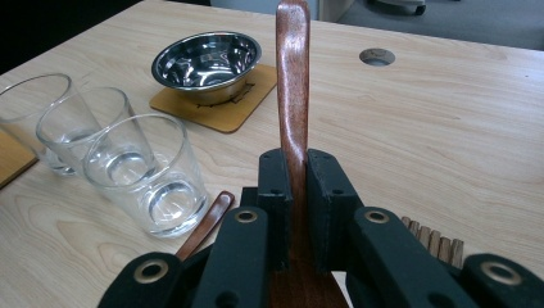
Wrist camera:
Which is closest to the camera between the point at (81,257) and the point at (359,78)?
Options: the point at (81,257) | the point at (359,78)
the point at (81,257)
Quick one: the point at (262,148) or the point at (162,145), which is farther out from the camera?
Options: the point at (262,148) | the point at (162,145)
the point at (262,148)
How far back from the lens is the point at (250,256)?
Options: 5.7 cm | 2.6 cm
5.7 cm
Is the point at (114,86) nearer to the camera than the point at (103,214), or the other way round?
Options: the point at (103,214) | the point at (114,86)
the point at (103,214)
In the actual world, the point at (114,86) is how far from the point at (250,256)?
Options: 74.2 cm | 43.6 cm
43.6 cm
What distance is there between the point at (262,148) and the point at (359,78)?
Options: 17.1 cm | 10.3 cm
17.1 cm
